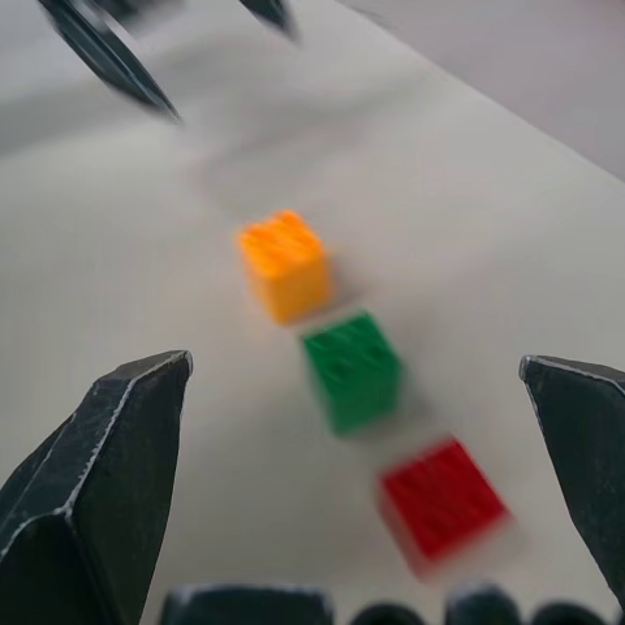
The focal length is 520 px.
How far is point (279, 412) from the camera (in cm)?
21.1
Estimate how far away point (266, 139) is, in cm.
31.8
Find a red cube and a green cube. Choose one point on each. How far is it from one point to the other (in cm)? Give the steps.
Red cube: at (438, 501), depth: about 17.1 cm
Green cube: at (357, 370), depth: about 19.2 cm
Offset across the image: about 4.8 cm
Depth offset = 19.2 - 17.1 = 2.1 cm
Total distance = sqrt(offset across the image^2 + depth offset^2) = sqrt(4.8^2 + 2.1^2) = 5.2 cm
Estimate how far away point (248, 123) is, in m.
0.327
